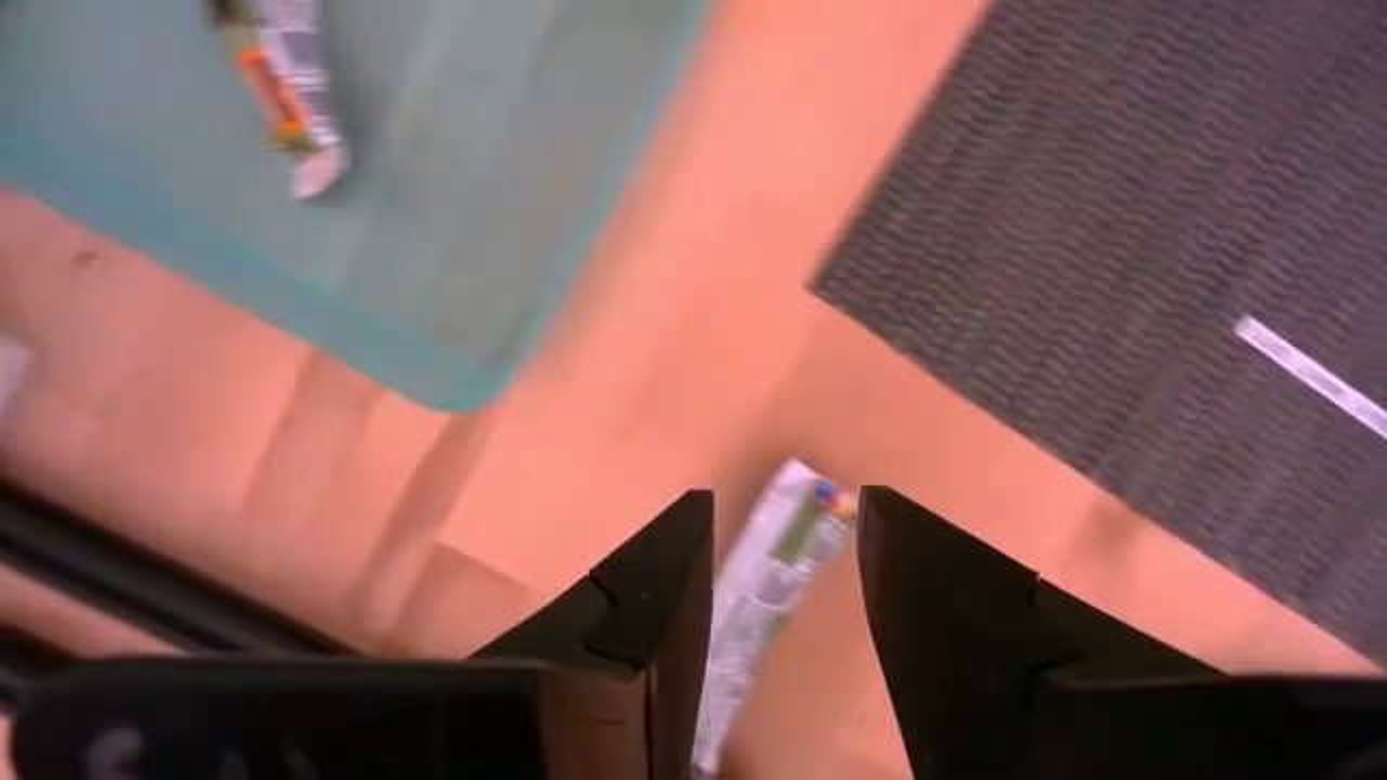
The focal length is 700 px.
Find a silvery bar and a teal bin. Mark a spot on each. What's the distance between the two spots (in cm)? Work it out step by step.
Silvery bar: pixel (763, 583), depth ≈ 27.2 cm
Teal bin: pixel (469, 217), depth ≈ 27.5 cm
Gap in the image plane ≈ 18.4 cm
Depth gap = 27.5 - 27.2 = 0.3 cm
Straight-line distance = √(gap in the image plane² + depth gap²) = √(18.4² + 0.3²) = 18.4 cm
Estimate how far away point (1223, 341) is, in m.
0.30
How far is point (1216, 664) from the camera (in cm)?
30.8
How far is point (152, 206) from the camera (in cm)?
26.4
